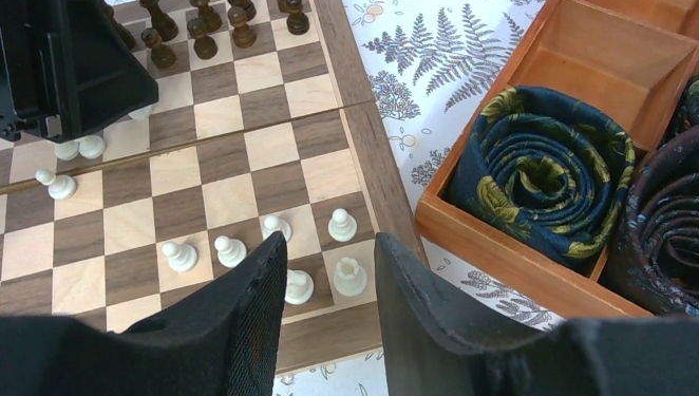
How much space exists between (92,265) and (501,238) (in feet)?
0.74

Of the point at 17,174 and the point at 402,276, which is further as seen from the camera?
the point at 17,174

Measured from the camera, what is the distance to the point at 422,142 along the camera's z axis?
307 millimetres

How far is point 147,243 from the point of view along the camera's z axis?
10.22 inches

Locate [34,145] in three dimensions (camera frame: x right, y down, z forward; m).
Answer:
(-0.208, -0.035, 0.291)

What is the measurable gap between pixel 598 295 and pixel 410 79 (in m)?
0.19

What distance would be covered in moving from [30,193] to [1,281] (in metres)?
0.06

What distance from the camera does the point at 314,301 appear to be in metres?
0.24

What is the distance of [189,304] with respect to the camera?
8.7cm

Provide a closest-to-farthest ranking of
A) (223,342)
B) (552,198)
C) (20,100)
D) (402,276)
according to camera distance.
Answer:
(223,342) < (402,276) < (20,100) < (552,198)

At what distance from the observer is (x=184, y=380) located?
0.05 meters

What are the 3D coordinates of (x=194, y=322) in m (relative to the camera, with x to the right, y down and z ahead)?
(-0.026, 0.021, 0.076)

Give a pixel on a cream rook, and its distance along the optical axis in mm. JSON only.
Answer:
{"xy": [350, 275], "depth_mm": 227}

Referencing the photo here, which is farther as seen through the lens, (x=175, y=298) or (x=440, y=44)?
(x=440, y=44)

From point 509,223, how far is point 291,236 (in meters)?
0.12

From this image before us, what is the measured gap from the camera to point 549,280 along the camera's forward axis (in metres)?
0.23

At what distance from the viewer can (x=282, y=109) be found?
0.957ft

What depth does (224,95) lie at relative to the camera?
29.9 centimetres
